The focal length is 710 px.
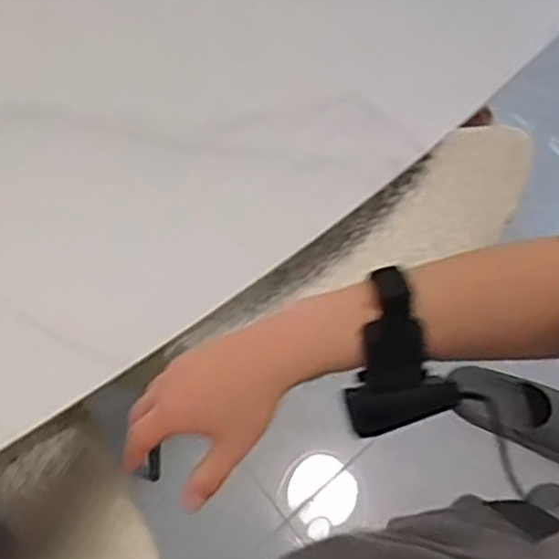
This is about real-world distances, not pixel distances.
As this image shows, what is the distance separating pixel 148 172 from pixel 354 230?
0.24 metres

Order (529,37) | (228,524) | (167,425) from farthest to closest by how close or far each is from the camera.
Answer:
(228,524), (529,37), (167,425)

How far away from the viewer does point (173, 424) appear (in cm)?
47.1

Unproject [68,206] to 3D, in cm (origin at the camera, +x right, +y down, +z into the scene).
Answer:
(-22.5, -7.7, 73.4)

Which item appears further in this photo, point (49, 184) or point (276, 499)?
point (276, 499)

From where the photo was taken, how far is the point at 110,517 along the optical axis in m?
0.61

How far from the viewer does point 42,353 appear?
24.60 inches

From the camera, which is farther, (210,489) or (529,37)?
(529,37)

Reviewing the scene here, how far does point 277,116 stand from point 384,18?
0.36 m

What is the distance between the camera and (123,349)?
2.457ft

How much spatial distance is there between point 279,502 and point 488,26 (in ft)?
2.90

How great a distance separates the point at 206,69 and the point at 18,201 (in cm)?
60.5

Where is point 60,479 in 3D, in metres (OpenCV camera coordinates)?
(-0.236, 0.214, 0.767)

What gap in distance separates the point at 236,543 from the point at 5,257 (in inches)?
32.41

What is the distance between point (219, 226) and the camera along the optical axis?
773 millimetres

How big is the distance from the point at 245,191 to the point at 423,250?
0.708ft

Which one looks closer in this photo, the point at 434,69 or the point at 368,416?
the point at 368,416

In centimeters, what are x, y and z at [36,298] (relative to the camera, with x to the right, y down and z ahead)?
(-25.3, 2.0, 72.4)

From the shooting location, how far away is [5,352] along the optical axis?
61.6cm

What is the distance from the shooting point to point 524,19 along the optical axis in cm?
102.8

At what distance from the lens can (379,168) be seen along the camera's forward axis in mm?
782

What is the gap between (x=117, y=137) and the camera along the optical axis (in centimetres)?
73.8

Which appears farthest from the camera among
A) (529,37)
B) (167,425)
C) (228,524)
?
(228,524)
